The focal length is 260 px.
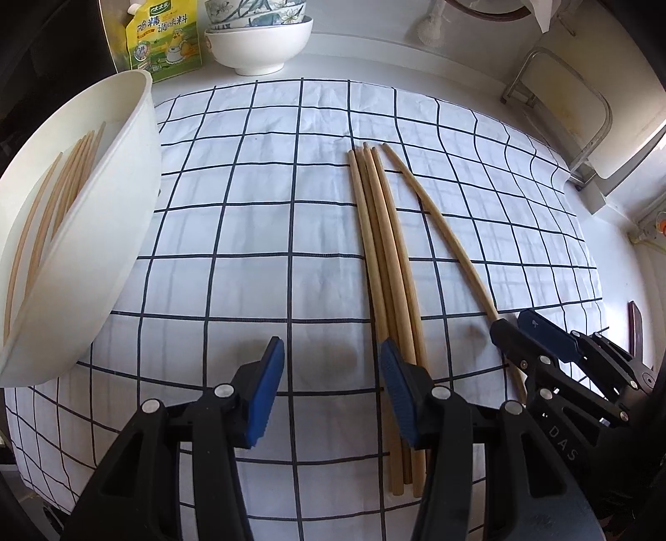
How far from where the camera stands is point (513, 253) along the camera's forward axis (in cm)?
17.5

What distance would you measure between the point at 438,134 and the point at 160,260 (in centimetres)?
26.9

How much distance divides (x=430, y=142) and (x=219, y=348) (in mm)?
245

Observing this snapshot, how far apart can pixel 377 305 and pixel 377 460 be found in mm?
89

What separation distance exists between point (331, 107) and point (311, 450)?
0.267m

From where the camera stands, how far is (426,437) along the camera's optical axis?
0.211ft

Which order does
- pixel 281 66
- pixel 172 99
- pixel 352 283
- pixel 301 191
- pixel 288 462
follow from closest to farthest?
pixel 288 462
pixel 352 283
pixel 301 191
pixel 172 99
pixel 281 66

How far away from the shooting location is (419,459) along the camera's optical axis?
0.106 meters

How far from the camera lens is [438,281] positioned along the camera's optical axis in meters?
0.154

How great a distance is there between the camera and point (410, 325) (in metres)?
0.134

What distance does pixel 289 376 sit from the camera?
12.3 cm

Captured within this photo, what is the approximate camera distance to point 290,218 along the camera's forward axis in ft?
0.515

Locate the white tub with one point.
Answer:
(104, 258)

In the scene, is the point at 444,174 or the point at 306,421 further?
the point at 444,174

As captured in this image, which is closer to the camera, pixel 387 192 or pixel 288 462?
pixel 288 462

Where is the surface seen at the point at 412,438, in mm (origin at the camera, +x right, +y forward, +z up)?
(26, 67, -51)

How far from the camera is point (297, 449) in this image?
10.9 cm

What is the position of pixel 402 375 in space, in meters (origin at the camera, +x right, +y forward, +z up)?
(0.026, 0.089, -0.037)
